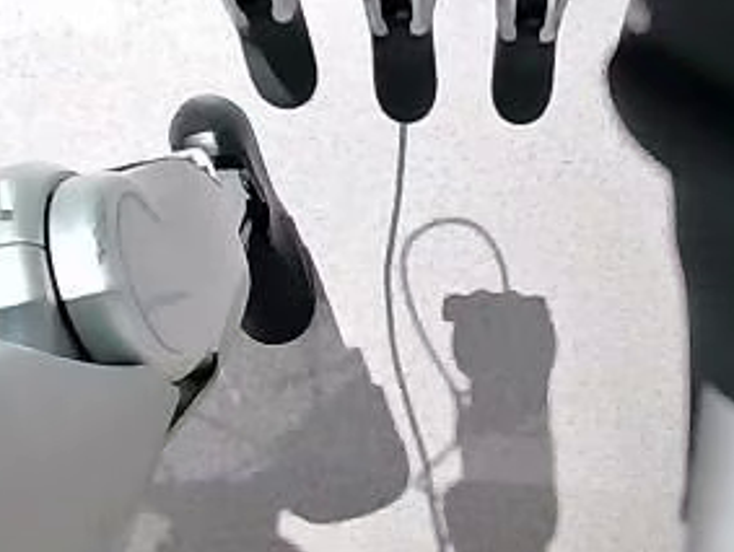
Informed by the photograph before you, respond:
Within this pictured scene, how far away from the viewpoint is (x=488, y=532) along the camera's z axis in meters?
0.684

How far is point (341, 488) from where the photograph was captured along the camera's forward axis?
2.227 feet

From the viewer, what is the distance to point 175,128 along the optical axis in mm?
608

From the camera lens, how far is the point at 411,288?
65.0cm

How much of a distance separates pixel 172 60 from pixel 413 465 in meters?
0.374

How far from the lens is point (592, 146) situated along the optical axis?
63.1 centimetres

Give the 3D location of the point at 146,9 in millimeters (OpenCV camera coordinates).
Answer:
(-156, -191, 607)

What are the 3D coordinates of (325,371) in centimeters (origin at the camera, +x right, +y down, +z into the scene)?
(-3.4, 8.0, 66.3)

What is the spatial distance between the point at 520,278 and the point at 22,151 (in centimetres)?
39.1

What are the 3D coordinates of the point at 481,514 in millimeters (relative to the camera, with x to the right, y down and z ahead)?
(101, 211, 682)

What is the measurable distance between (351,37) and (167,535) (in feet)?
1.439

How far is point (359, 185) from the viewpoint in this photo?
25.05 inches

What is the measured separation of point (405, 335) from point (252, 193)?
0.168m

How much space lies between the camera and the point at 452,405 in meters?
0.666

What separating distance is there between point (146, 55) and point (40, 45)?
73 mm

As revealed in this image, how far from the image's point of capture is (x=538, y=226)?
0.641 meters

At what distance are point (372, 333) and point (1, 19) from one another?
348mm

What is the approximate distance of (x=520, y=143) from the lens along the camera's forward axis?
0.630 metres
